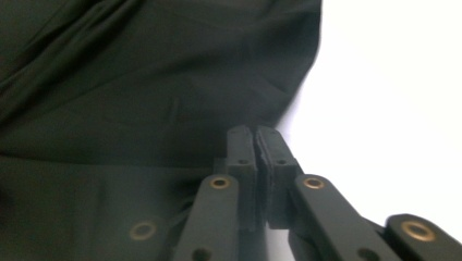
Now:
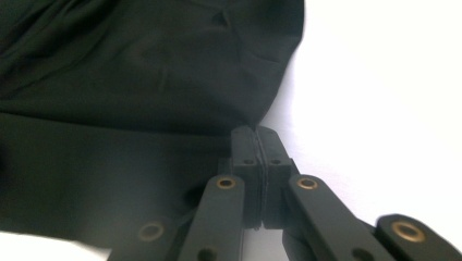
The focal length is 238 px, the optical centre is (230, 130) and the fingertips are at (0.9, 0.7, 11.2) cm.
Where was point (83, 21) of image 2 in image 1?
[90, 45]
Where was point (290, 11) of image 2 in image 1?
[306, 31]
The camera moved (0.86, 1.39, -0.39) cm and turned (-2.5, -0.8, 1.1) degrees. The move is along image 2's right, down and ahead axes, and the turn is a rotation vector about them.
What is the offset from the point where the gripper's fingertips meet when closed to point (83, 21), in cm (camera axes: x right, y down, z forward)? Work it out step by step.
Same point in image 1: (90, 45)
Lens distortion: small
Corrected for the turn = (90, 45) rotated by (2.5, 0.8, -1.1) degrees = (90, 37)
Parallax in y = 37 - 21 = 16 px
Pixels from centre = 37 - 130 = -93 px
Depth = (focal length * move down - pixels from centre * move ahead) / parallax = (238 * 1.39 - (-93) * (-0.39)) / 16 = (330.82 - 36.27) / 16 = 294.55 / 16 = 18.4 cm
Right of the camera ~ -11.5 cm
Down from the camera ~ -8.6 cm
Offset = (right, down, depth) - fingertips = (-11.5, -8.6, 18.4) - (0.9, 0.7, 11.2) = (-12.4, -9.3, 7.2) cm
If I closed now, would that point be between the fingertips? no
